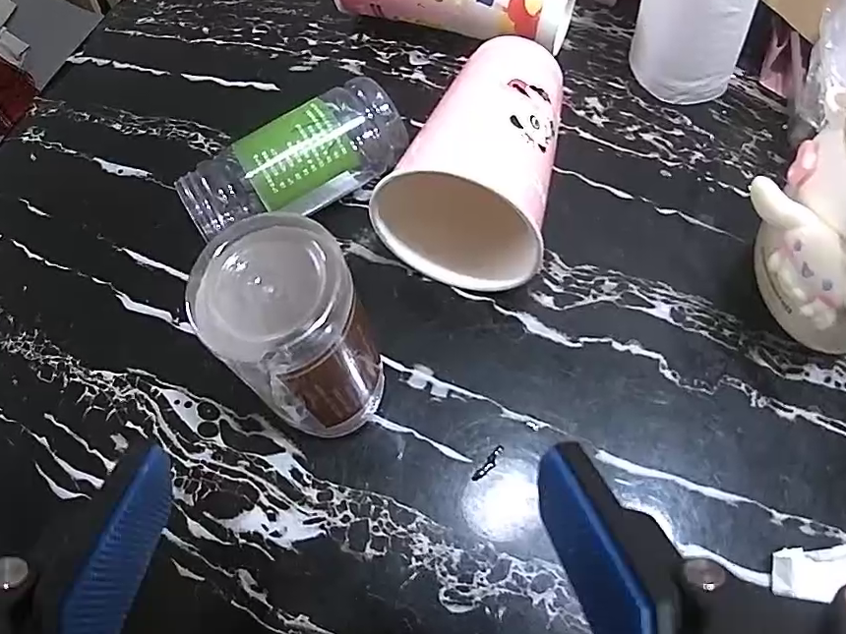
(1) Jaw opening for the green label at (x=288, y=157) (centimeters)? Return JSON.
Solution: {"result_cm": 5.9}
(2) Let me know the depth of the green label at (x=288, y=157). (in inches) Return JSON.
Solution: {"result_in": 12.6}
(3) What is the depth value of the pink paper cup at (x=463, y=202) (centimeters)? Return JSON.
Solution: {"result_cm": 31.5}
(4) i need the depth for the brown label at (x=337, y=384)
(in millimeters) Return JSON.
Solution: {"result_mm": 236}
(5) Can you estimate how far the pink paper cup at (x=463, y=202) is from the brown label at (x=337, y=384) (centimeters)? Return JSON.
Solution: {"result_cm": 13.1}
